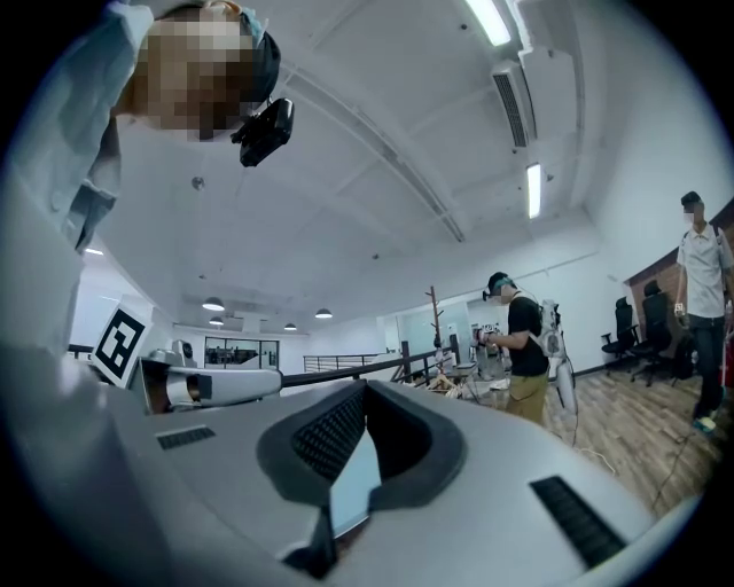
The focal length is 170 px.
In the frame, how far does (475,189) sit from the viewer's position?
8.210ft

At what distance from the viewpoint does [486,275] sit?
3382mm

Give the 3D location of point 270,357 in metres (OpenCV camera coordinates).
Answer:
(-3.911, 2.488, 5.996)

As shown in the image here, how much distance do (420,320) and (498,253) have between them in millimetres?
3079

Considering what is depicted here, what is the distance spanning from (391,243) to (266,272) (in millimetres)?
3614

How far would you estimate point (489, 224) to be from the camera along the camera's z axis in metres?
3.408

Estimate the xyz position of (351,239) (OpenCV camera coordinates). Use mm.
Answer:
(-421, -1262, 3847)

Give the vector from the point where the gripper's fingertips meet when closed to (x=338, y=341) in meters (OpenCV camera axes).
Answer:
(-1.118, 1.670, 5.987)

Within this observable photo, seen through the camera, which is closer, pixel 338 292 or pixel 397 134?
pixel 397 134

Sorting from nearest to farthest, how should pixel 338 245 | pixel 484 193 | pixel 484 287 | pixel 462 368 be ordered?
1. pixel 462 368
2. pixel 484 193
3. pixel 484 287
4. pixel 338 245

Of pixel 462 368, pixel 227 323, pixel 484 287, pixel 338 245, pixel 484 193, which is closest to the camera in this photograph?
pixel 462 368

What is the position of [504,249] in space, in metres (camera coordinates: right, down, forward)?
(2.940, -0.976, 3.162)

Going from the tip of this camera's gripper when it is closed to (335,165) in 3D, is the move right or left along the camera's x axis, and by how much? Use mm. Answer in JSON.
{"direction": "left", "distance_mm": 492}

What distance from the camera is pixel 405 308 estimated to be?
4648mm

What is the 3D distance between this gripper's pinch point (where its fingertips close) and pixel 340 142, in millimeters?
2677

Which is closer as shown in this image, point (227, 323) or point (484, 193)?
point (484, 193)

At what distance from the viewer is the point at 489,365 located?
412.6cm

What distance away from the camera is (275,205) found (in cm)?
267.7

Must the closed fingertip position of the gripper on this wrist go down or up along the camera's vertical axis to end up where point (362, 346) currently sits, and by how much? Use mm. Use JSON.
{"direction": "down", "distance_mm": 1684}

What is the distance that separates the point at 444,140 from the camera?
1734 millimetres

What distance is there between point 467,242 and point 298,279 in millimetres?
4889

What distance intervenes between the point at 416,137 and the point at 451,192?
1.225 meters

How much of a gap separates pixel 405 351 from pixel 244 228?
4.749 metres

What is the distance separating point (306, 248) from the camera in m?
3.972

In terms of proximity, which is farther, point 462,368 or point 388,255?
point 388,255

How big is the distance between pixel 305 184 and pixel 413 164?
65.32 inches

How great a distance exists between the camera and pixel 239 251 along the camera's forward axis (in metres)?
3.542
